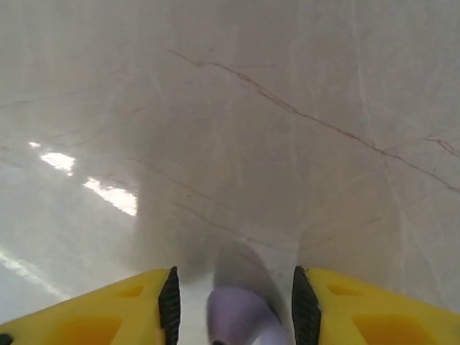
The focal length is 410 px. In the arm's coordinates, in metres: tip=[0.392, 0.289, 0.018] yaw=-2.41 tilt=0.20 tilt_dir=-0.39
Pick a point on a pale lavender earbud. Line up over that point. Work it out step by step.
Pale lavender earbud: at (238, 327)
Where the gripper would land: (235, 283)
Offset right in the picture ≈ 0.001 m
Offset up in the picture ≈ -0.008 m
Picture right, in the arm's axes = (cos(yaw), sin(yaw)) = (cos(-2.41), sin(-2.41)) = (-0.744, -0.668)
Picture up, in the arm's axes = (-sin(yaw), cos(yaw)) = (0.668, -0.744)
Move = offset right · picture right + offset up · picture up = 0.001 · (-0.744, -0.668) + (-0.008) · (0.668, -0.744) = (-0.006, 0.005) m
New position = tip + move = (0.392, 0.289) + (-0.006, 0.005) = (0.386, 0.294) m
Length of the move = √((-0.006)² + 0.005²) = 0.008 m
Already lined up (within 0.02 m)? 0.008 < 0.02, so yes
